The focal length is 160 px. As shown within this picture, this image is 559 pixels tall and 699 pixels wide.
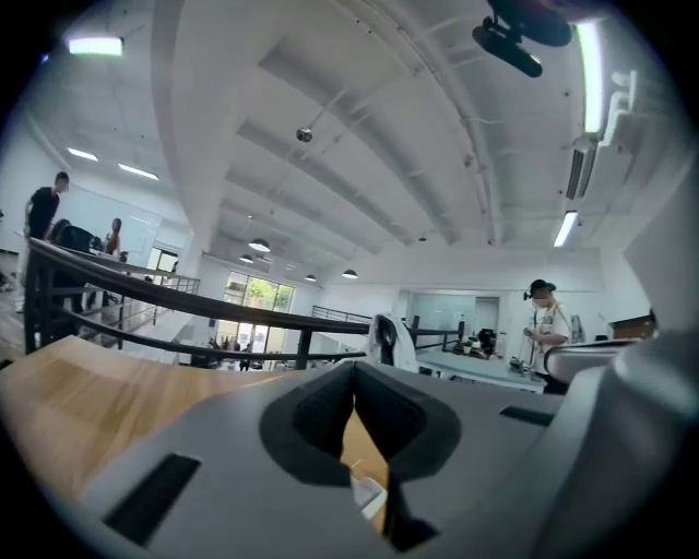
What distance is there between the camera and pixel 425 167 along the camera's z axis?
224.9 centimetres

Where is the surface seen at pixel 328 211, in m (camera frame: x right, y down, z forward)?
(-0.561, -1.844, 4.204)

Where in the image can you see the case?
(369, 499)

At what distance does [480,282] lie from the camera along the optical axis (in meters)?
3.524

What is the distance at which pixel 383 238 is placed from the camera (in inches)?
200.30

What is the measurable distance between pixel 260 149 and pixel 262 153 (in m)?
0.167

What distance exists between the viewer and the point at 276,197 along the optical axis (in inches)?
146.21

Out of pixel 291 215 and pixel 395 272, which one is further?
pixel 395 272

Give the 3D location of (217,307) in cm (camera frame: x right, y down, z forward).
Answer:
(-56.3, 11.8, 59.4)

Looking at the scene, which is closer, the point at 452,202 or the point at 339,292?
the point at 452,202

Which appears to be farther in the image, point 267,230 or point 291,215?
point 267,230

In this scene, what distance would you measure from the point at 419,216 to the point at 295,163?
9.739ft

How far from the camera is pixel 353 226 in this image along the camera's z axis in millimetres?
4746

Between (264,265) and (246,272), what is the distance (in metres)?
0.703

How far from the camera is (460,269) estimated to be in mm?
3923

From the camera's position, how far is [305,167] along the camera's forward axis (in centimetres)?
275.9

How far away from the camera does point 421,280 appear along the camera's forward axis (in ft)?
14.995

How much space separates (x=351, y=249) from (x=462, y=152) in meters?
4.620
